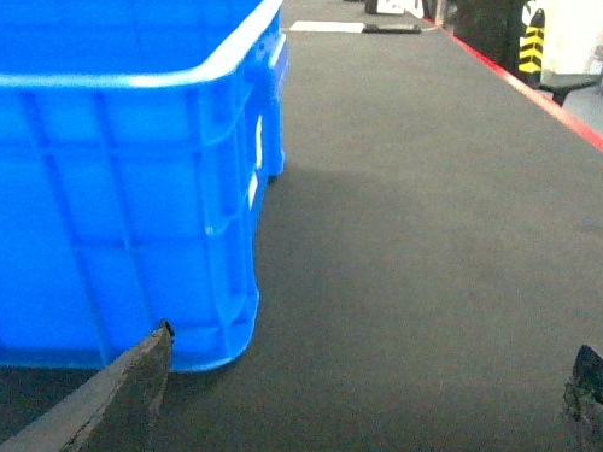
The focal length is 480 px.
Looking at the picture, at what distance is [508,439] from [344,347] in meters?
0.105

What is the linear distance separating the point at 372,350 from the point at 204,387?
10.4 cm

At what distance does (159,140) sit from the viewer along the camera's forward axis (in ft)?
0.690

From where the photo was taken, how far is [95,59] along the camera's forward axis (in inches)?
19.87

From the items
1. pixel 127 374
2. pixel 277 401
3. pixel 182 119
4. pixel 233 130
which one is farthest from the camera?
pixel 277 401

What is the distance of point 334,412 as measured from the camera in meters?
0.262

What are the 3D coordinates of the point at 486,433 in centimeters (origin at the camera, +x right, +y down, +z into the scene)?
(10.0, 11.2, 25.3)

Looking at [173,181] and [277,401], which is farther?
[277,401]

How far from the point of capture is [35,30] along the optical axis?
0.493m

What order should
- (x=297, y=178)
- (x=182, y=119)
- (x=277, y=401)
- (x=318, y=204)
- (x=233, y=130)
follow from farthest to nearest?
(x=297, y=178) > (x=318, y=204) > (x=277, y=401) > (x=233, y=130) > (x=182, y=119)

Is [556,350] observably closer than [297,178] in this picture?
Yes

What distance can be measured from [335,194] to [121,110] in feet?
1.022

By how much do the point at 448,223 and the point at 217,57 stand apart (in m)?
0.286

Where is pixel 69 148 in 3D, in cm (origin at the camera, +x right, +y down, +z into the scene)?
(-10.0, -3.3, 21.1)

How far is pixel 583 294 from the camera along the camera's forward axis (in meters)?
0.348

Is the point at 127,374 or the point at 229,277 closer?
the point at 127,374

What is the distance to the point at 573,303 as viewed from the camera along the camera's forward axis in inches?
13.38

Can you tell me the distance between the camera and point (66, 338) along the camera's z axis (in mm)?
271

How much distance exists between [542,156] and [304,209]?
1.102 ft

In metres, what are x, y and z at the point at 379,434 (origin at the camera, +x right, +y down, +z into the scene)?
(0.042, 0.112, 0.253)

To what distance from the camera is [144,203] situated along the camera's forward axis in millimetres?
226

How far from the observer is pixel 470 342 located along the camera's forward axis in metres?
0.305

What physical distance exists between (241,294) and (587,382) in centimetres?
22.2
